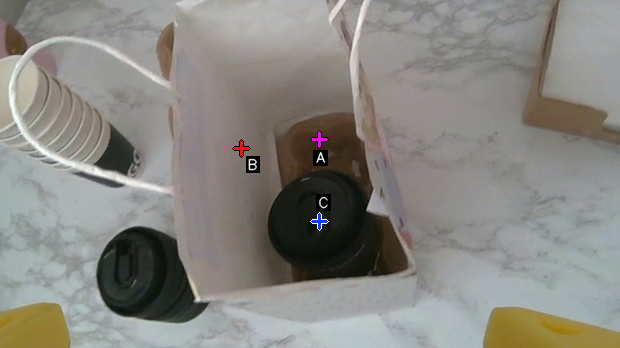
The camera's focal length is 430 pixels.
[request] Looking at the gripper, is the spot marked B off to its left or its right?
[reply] left
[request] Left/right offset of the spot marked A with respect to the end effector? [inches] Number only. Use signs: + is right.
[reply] 1.9
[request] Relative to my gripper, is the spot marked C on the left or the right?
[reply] right
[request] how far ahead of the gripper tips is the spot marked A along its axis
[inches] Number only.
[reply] 15.5
